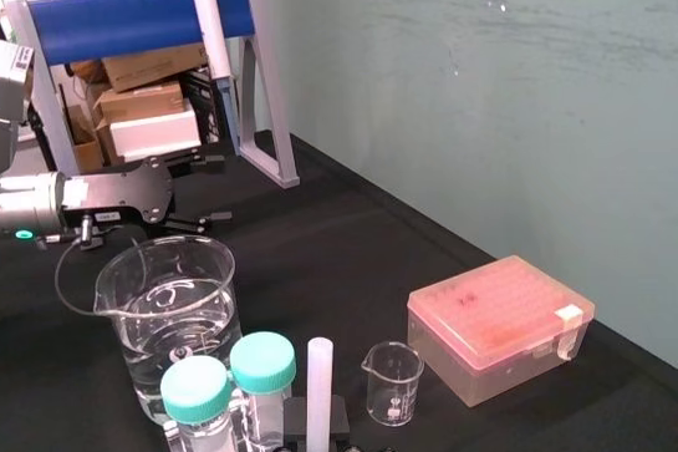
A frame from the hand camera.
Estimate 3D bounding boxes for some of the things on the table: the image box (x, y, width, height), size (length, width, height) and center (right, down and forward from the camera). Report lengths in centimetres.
small glass beaker: [361, 341, 63, 86]; [4.0, 3.7, 5.0]; [3.8, 11.5, 35.8] cm

